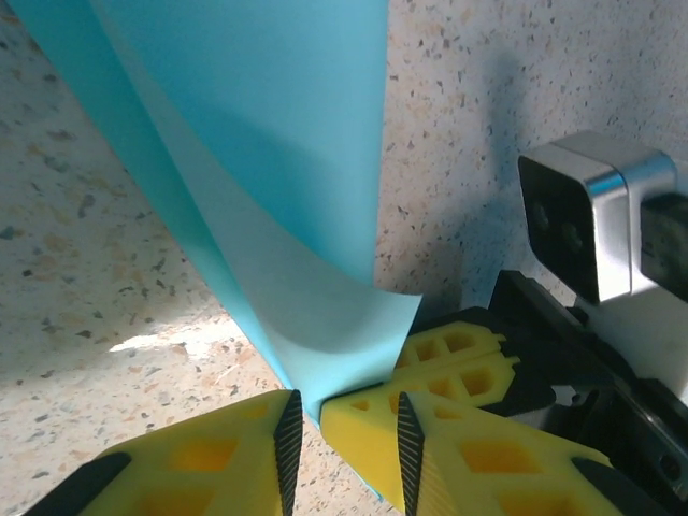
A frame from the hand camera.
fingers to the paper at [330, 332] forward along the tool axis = 3 centimeters.
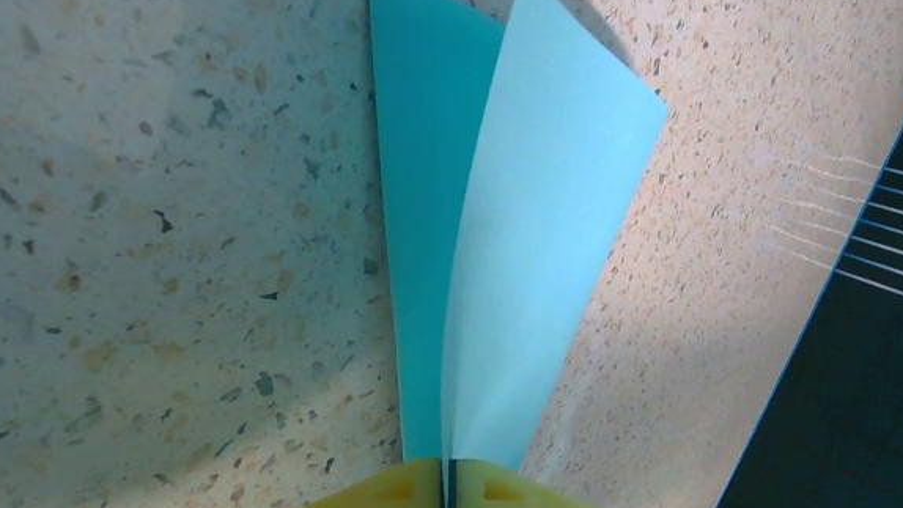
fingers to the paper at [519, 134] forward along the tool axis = 5 centimeters.
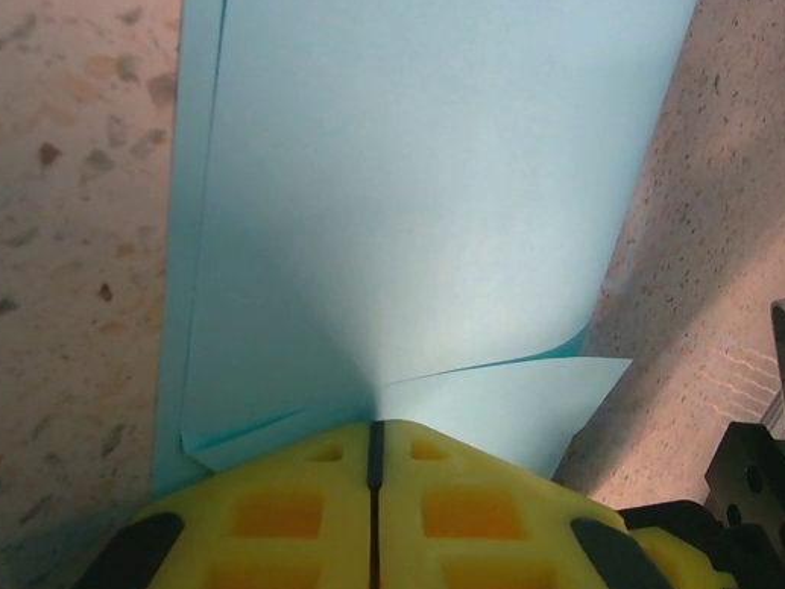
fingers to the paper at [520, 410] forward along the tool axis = 3 centimeters.
